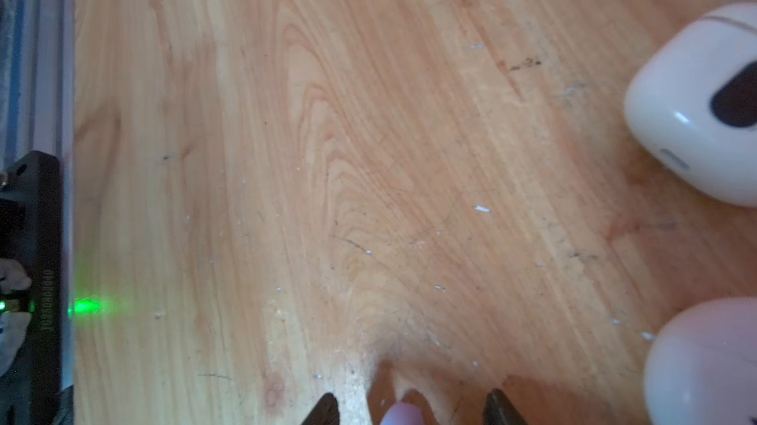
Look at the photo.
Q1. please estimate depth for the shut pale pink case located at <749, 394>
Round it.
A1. 7 centimetres

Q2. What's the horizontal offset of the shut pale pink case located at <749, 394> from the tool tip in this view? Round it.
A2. 8 centimetres to the right

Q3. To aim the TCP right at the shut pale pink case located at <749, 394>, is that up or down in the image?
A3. up

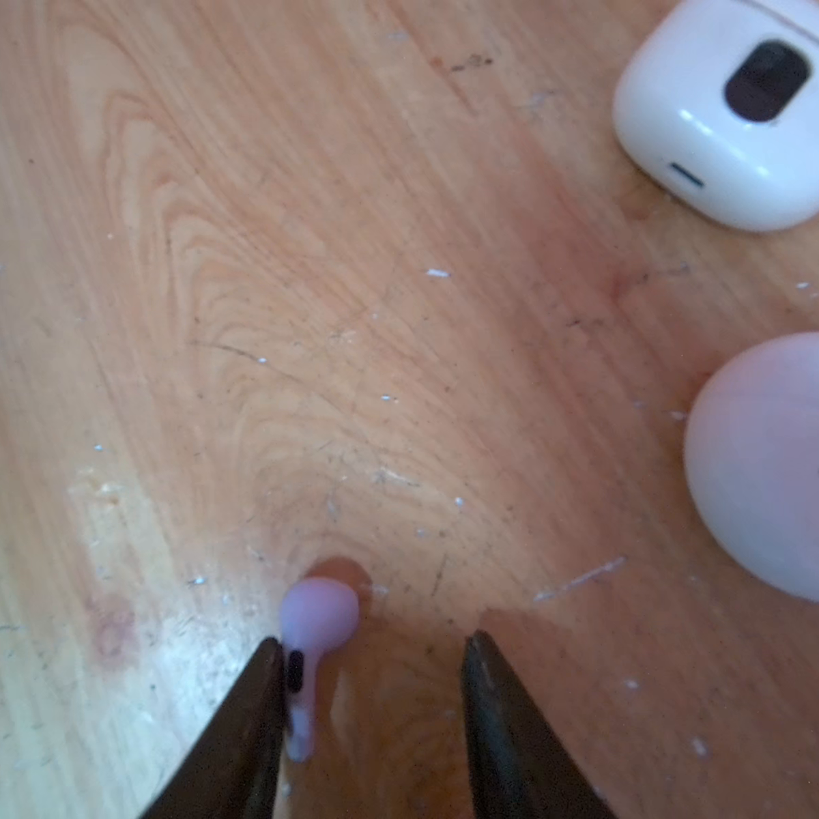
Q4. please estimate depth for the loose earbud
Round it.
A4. 10 centimetres

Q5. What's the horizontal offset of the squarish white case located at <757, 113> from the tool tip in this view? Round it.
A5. 8 centimetres to the right

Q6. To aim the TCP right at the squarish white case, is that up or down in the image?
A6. up

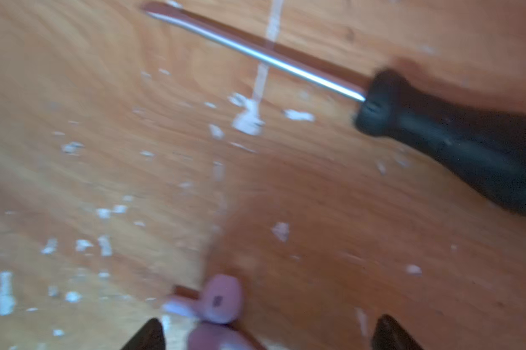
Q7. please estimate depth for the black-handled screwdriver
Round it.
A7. 8 centimetres

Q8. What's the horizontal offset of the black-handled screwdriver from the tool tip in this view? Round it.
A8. 6 centimetres to the right

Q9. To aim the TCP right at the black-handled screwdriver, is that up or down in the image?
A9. up

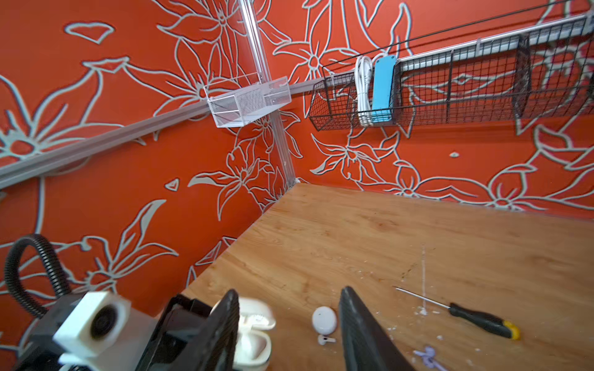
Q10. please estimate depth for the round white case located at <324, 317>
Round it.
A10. 42 centimetres

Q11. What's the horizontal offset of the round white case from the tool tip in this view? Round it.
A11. 7 centimetres to the right

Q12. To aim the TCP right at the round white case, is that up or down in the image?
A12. down

